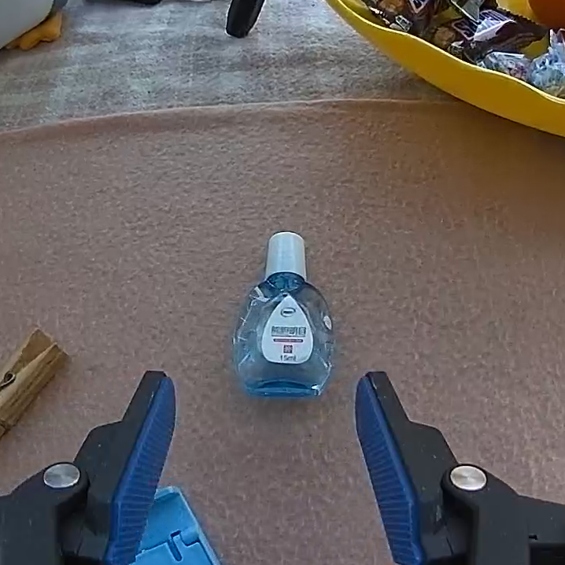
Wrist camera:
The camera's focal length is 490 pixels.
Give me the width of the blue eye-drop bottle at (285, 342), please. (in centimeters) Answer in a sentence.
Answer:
Width-wise, the blue eye-drop bottle at (285, 342) comes in at 3 cm.
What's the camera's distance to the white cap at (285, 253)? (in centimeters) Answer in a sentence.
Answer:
From where the picture was taken, the white cap at (285, 253) is about 16 cm away.
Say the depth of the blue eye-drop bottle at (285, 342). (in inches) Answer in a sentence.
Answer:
From where the picture was taken, the blue eye-drop bottle at (285, 342) is about 6 in away.
